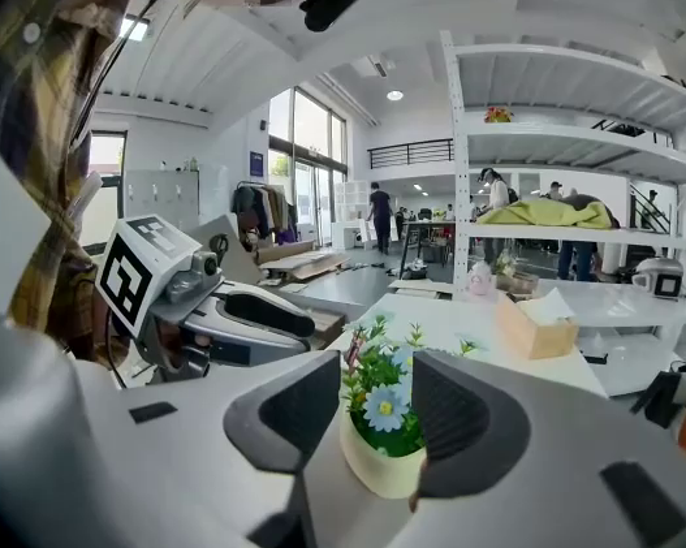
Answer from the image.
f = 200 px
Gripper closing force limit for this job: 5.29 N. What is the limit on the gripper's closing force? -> The gripper's closing force is limited to 5.29 N.
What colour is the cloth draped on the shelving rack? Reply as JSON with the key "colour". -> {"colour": "yellow-green"}
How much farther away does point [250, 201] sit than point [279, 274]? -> 39.8 cm
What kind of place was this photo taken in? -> It was taken indoors, in a large, bright workshop-like room with tall windows and shelving.
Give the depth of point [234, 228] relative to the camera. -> 270.0 cm
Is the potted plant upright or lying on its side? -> Roughly upright
